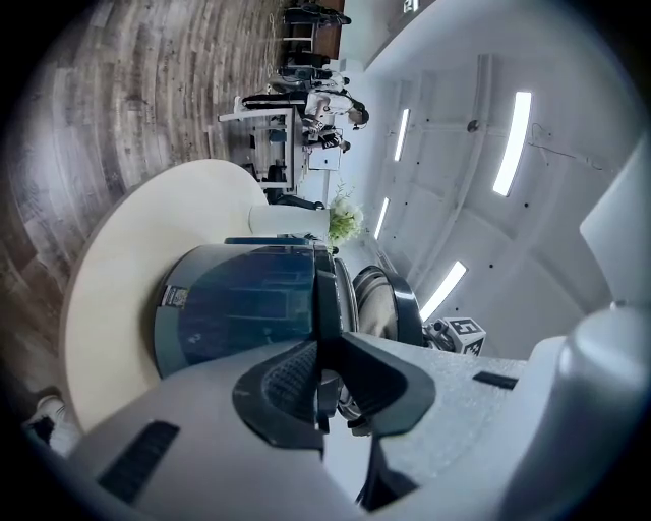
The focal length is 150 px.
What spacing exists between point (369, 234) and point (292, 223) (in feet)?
18.398

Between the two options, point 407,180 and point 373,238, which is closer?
point 407,180

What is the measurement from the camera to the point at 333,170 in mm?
4362

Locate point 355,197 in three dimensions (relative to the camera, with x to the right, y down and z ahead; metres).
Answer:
(1.008, -2.088, 5.042)

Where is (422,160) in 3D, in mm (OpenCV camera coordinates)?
(2354, -2402, 3017)

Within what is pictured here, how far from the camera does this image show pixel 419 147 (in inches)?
118.10

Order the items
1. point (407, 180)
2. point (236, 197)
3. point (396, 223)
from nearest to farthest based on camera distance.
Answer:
point (236, 197) < point (407, 180) < point (396, 223)

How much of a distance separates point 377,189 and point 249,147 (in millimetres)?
4273

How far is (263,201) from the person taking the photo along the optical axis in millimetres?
554

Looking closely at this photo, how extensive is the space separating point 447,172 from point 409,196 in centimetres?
128.2

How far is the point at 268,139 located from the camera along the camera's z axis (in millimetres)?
2622

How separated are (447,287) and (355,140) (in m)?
4.490

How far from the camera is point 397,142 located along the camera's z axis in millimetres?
3628

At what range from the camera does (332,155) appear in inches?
159.92

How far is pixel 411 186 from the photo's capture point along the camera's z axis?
3.552 meters

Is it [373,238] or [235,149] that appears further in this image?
[373,238]

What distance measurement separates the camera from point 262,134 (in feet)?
7.533
